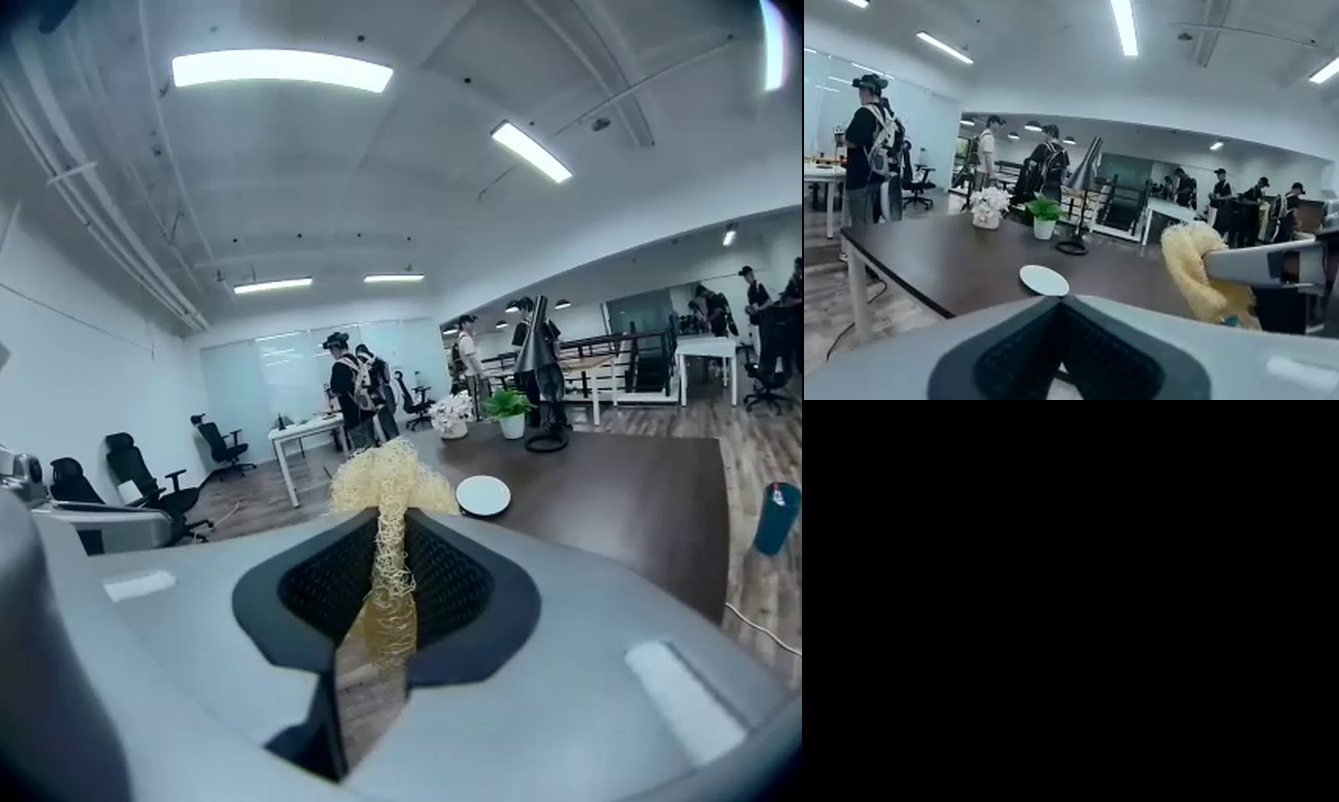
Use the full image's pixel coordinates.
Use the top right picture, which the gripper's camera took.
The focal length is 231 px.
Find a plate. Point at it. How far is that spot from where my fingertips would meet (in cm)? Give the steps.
Where the fingertips would meet: at (1073, 289), depth ≈ 11.0 cm
Plate: at (1042, 279), depth ≈ 64.4 cm
Forward = object depth − fingertip depth = 64.4 − 11.0 = 53.4 cm
Right of the fingertips ≈ -5.1 cm
Down from the fingertips ≈ 22.6 cm
Straight-line distance = √(forward² + right² + down²) = √(53.4² + (-5.1)² + 22.6²) = 58.2 cm
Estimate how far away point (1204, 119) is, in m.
3.42
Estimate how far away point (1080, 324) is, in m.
0.09
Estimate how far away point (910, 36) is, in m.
3.57
